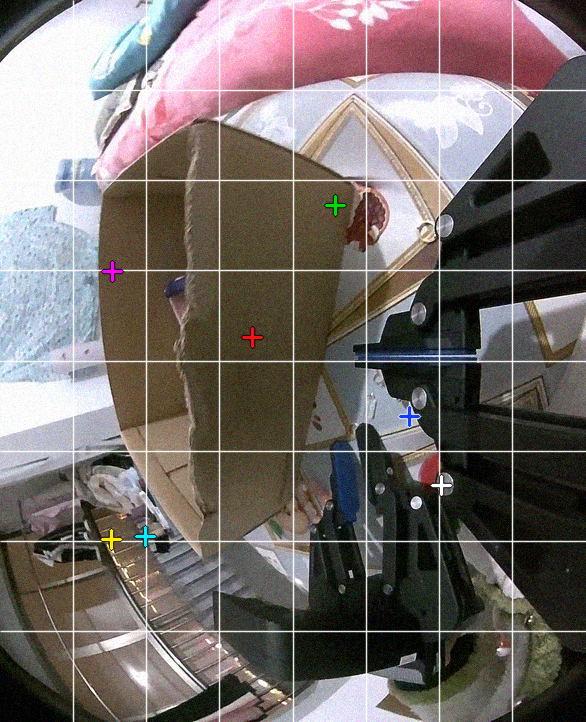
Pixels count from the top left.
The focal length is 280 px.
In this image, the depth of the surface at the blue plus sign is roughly 16.0 centimetres.
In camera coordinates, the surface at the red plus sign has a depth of 13.4 centimetres.
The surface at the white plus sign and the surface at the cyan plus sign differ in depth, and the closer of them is the surface at the white plus sign.
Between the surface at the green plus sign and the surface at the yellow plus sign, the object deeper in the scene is the surface at the yellow plus sign.
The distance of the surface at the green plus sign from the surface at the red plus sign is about 9.1 centimetres.
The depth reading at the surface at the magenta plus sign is 23.6 centimetres.
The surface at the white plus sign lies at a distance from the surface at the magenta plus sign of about 31.5 centimetres.
